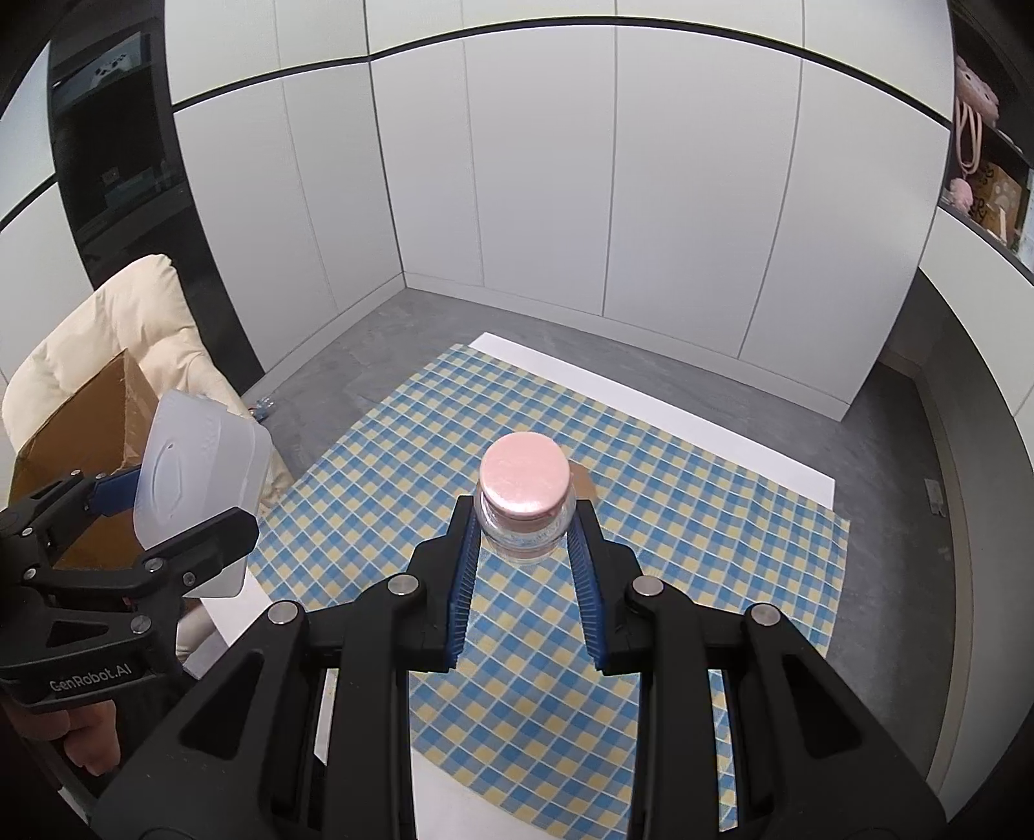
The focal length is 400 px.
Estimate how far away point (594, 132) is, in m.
0.889
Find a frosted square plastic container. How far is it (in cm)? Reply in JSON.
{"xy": [206, 459], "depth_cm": 11.1}
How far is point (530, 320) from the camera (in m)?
1.438
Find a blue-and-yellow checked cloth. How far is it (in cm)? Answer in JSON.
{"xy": [525, 722], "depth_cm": 24.5}
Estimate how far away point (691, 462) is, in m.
0.421
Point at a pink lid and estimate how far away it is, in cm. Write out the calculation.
Position in the image: (525, 473)
Edges: (479, 475), (570, 475)
Apparent span = 570 - 479 = 91 px
Actual span ≈ 2.1 cm
Depth = focal length × actual span / apparent span = 400 × 2.1 / 91 = 9.2 cm
